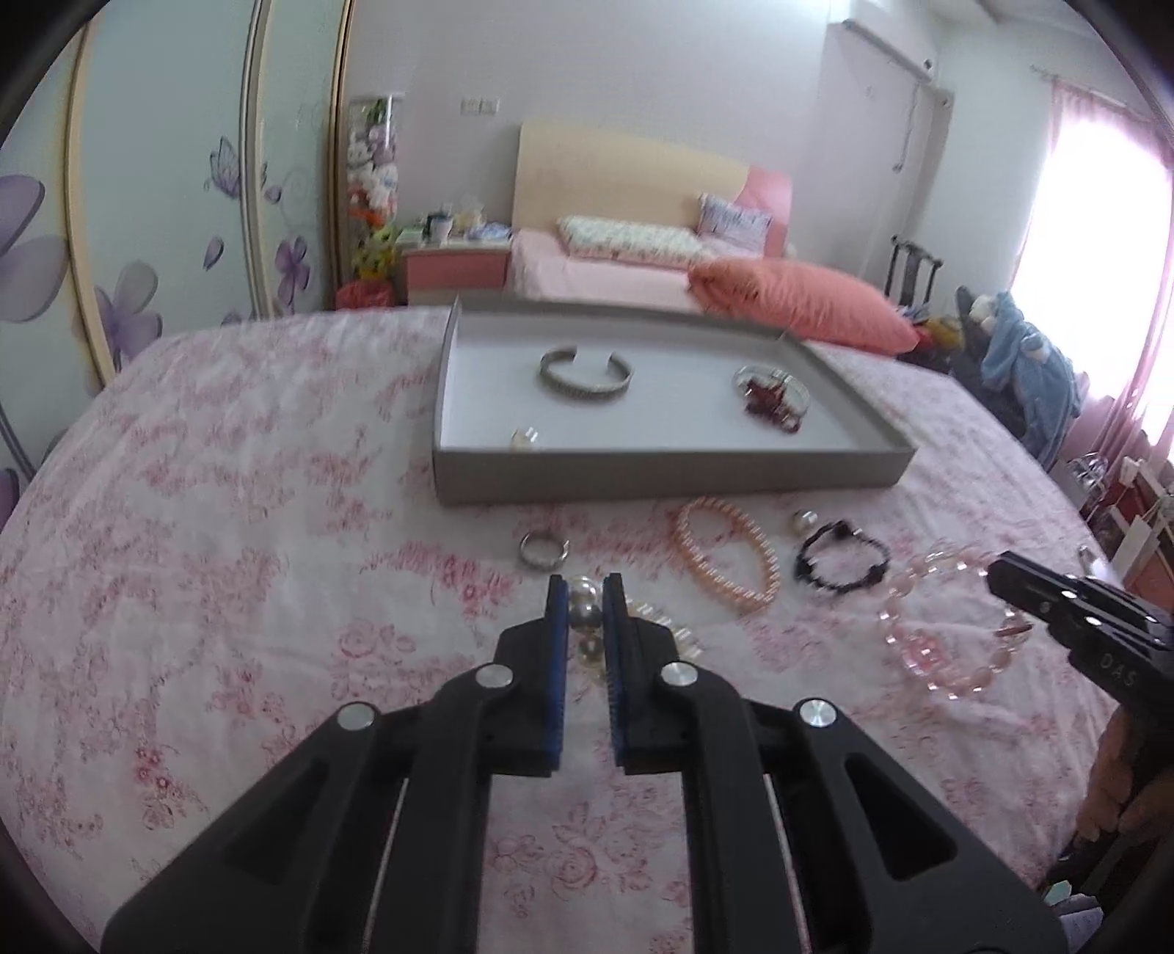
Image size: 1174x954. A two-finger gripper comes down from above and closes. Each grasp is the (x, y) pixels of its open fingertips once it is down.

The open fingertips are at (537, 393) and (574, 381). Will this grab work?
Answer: Yes

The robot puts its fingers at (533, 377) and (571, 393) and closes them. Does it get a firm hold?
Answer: No

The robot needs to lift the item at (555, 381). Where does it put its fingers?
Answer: [[528, 397], [580, 377]]

